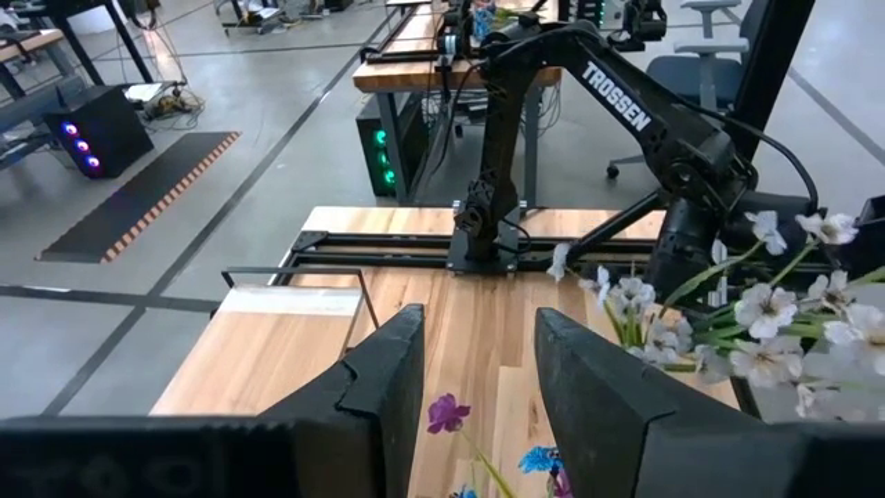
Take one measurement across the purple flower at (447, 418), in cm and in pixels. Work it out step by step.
Physical size ≈ 3.0 cm
Edge pixels: (430, 405), (460, 428)
Size in the image = √((460 - 430)² + (428 - 405)²) = 38 px
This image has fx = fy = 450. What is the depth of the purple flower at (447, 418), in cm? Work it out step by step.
Distance from the camera = focal length · physical size / size in the image = 450 · 3.0 / 38 = 35.5 cm
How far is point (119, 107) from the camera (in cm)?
303.1
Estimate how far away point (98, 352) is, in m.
1.882
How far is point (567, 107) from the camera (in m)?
3.109
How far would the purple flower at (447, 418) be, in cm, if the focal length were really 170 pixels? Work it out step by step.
Distance from the camera = focal length · physical size / size in the image = 170 · 3.0 / 38 = 13.4 cm
